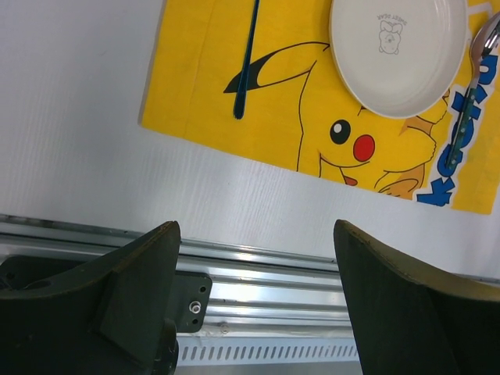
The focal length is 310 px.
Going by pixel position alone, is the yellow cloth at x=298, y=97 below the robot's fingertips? No.
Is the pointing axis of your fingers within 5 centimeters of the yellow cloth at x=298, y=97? no
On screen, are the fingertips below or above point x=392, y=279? In the image, the fingertips are above point x=392, y=279.
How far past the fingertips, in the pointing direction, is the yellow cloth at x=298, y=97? Looks like 8.6 inches.
